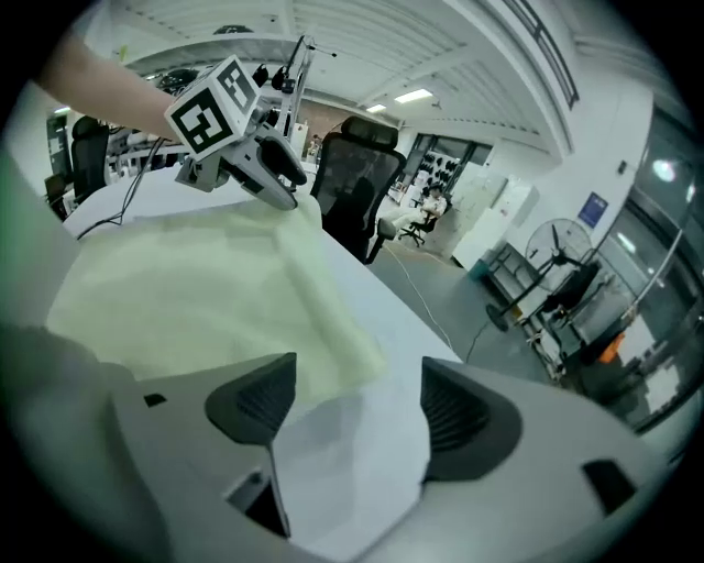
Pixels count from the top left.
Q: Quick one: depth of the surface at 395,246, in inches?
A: 92.3 in
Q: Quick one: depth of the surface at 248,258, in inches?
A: 7.9 in
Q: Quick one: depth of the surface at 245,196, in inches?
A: 13.1 in
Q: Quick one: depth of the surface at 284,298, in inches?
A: 7.0 in
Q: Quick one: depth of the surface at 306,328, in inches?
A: 6.4 in
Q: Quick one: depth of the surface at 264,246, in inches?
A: 9.0 in
